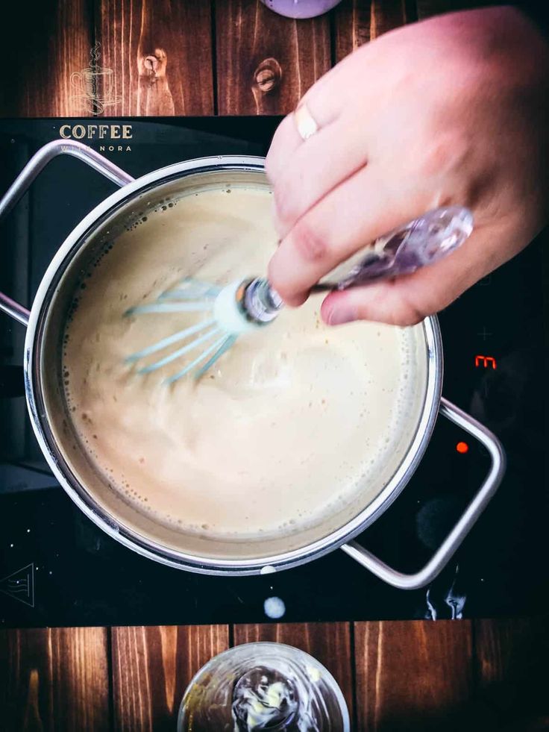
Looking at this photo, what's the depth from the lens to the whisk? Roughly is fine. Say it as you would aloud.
forty-two centimetres
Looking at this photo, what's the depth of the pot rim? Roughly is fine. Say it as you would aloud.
forty-two centimetres
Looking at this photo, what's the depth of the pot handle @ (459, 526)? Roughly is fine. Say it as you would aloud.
forty-five centimetres
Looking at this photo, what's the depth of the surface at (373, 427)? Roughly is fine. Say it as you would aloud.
forty-seven centimetres
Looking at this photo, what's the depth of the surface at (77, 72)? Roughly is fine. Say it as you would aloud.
forty-seven centimetres
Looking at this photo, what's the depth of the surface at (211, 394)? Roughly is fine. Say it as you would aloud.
forty-six centimetres
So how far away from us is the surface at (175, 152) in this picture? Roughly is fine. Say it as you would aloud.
forty-four centimetres
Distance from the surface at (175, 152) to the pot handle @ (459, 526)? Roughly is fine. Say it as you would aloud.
twenty-four centimetres
